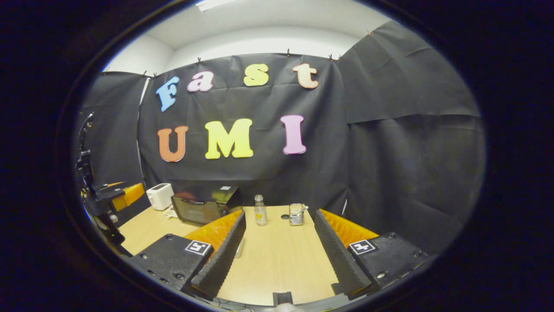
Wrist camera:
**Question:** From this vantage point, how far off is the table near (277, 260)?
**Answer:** 379 mm

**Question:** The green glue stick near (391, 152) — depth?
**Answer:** This photo doesn't show any green glue stick.

